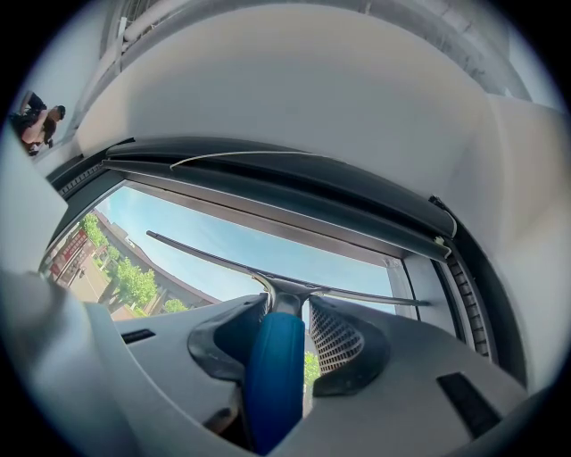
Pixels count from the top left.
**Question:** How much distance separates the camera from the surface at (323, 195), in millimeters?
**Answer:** The camera is 134 mm from the surface at (323, 195).

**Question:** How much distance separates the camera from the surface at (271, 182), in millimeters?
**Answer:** The camera is 132 mm from the surface at (271, 182).

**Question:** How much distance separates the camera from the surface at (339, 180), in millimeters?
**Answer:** The camera is 137 mm from the surface at (339, 180).

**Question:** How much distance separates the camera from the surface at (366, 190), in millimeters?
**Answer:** The camera is 135 mm from the surface at (366, 190).

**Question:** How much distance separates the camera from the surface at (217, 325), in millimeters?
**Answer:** The camera is 52 mm from the surface at (217, 325).

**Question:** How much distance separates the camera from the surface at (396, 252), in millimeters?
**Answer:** The camera is 196 mm from the surface at (396, 252).

